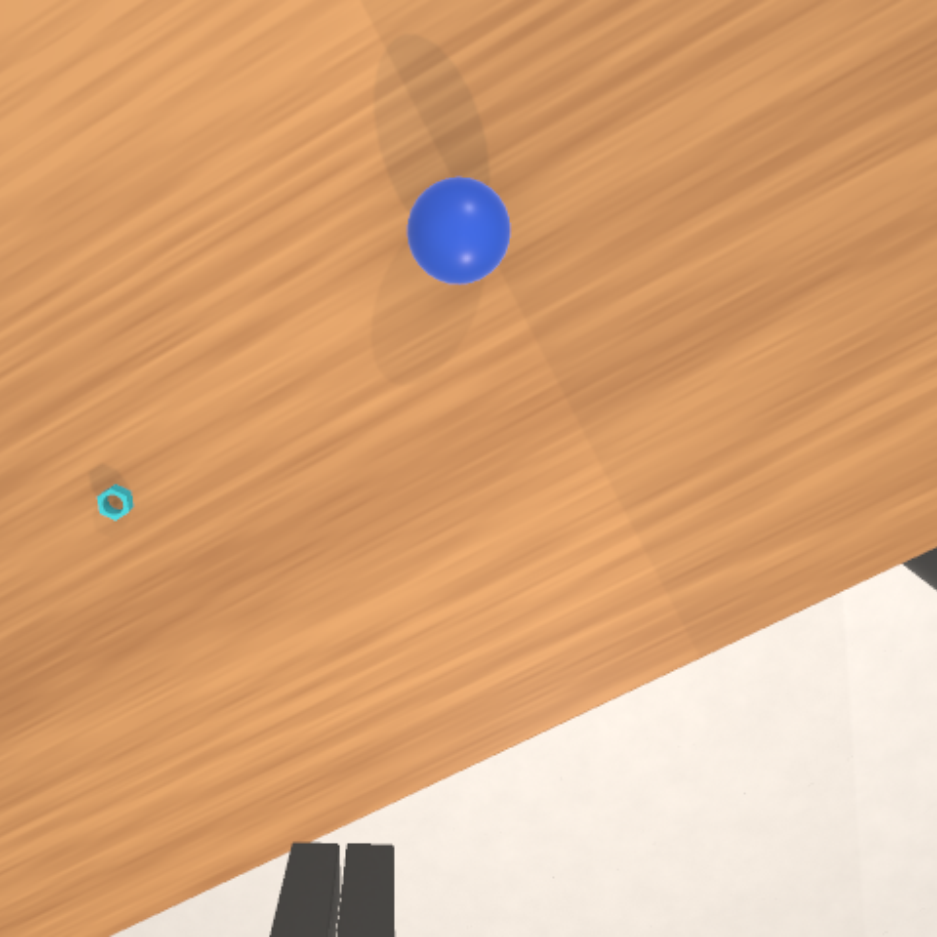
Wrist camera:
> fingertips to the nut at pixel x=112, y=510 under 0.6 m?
yes
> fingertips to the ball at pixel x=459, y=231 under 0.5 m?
yes
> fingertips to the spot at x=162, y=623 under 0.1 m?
no
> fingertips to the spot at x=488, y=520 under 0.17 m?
no
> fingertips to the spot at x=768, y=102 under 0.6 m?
yes
